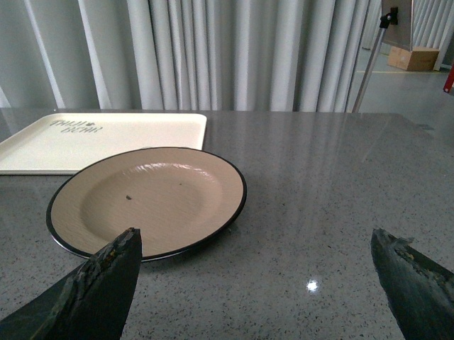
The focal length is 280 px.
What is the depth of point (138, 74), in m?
0.702
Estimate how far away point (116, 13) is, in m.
0.648
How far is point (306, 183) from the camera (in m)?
0.438
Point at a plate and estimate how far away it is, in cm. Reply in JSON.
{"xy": [237, 186], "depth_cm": 34.3}
